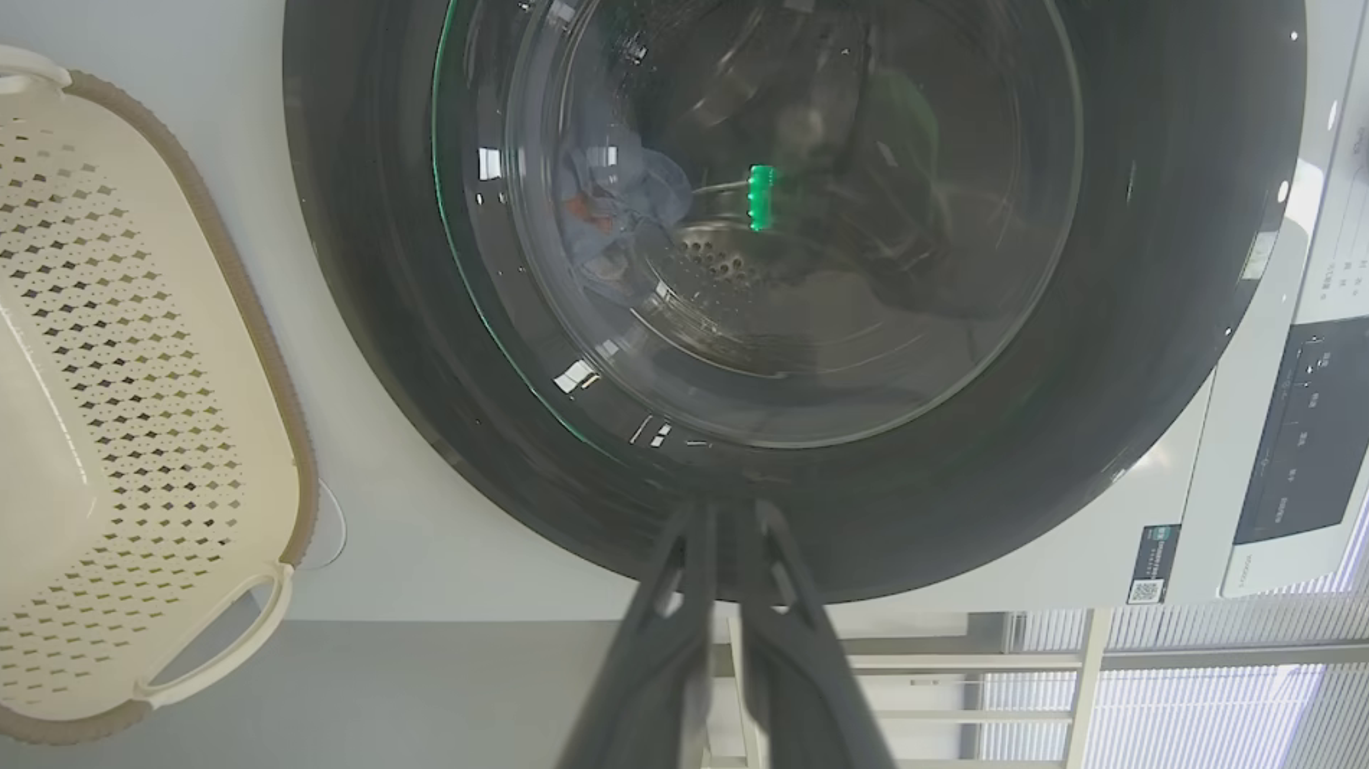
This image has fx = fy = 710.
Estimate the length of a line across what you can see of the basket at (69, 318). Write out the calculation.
Real size ≈ 31.2 cm
Edges: (69, 72), (69, 742)
Size in pixels = 742 - 72 = 670 px
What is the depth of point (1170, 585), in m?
0.468
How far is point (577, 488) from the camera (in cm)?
42.6
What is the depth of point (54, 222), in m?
0.403
